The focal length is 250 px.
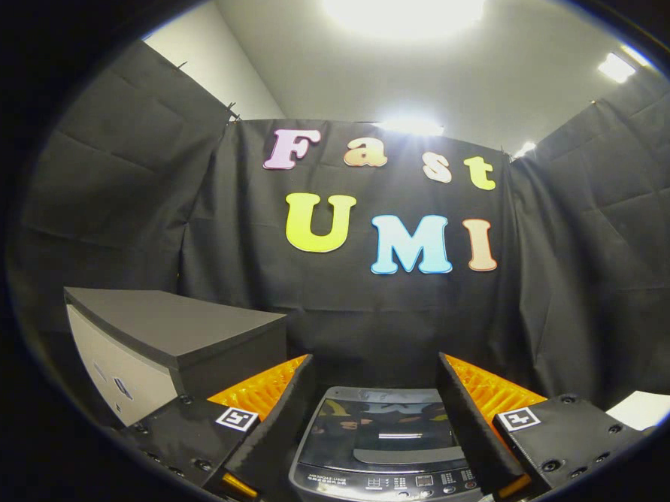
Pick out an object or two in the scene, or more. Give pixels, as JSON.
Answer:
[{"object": "washing machine", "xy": [383, 462]}, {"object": "box-shaped cabinet", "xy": [157, 342]}]

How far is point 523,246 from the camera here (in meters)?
0.95

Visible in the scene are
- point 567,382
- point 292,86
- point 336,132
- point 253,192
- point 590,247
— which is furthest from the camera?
point 292,86

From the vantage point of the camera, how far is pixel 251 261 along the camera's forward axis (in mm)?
1027

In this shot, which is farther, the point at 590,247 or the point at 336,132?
the point at 336,132

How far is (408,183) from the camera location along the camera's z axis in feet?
3.66

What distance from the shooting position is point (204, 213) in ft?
3.30

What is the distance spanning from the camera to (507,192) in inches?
44.28

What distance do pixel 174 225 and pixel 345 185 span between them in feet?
2.69

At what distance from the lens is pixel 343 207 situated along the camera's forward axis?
3.638 feet

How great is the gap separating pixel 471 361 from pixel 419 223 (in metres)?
0.77

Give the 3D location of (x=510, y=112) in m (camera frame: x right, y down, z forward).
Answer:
(1.700, -1.732, 1.671)

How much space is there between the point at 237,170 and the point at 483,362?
160.3 centimetres

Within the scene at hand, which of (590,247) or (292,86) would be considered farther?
(292,86)

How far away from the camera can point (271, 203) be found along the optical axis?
1106 mm

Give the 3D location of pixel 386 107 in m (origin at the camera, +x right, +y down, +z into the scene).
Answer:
(0.476, -1.817, 2.234)

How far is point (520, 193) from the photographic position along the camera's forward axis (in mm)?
1078

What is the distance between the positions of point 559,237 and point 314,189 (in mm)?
1200
